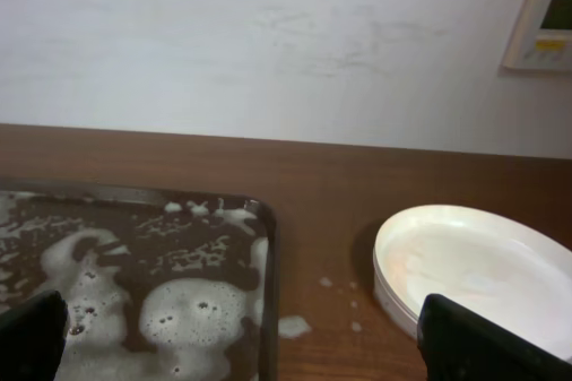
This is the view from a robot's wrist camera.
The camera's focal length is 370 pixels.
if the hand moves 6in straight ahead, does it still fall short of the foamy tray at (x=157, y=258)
yes
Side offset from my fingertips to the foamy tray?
left 3.2in
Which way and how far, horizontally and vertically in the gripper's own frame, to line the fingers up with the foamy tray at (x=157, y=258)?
left 3.2in / down 5.9in
